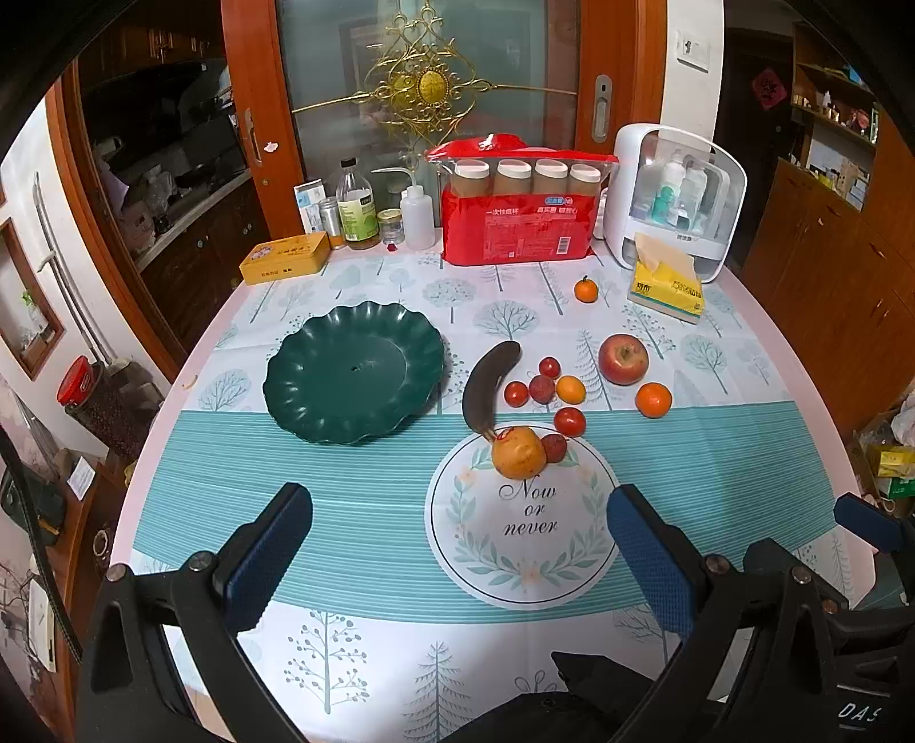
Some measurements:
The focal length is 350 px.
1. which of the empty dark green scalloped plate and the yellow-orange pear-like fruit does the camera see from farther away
I think the empty dark green scalloped plate.
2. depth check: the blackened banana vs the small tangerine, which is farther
It would be the small tangerine.
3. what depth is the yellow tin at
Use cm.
Looks like 60.3 centimeters.
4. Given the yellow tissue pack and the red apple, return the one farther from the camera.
the yellow tissue pack
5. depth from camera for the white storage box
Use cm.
The white storage box sits about 51.7 centimeters away.
